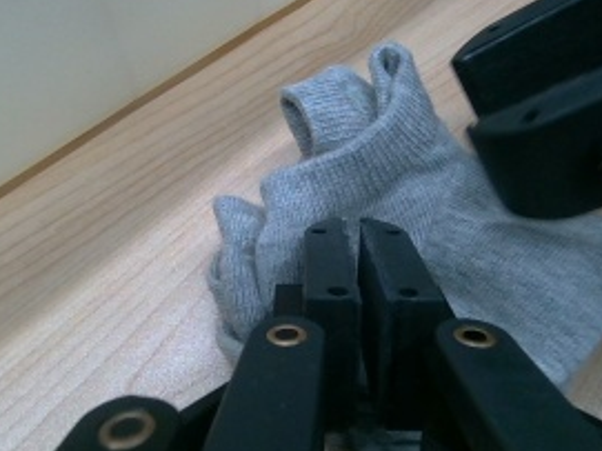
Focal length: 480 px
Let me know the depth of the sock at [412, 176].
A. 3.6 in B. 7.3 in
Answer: A. 3.6 in
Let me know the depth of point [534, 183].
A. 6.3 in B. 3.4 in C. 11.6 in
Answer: B. 3.4 in
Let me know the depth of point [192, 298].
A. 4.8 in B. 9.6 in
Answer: A. 4.8 in
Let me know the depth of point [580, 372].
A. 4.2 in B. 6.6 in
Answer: A. 4.2 in
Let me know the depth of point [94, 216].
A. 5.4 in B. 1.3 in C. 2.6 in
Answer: A. 5.4 in
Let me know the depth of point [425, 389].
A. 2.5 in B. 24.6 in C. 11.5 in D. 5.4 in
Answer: A. 2.5 in
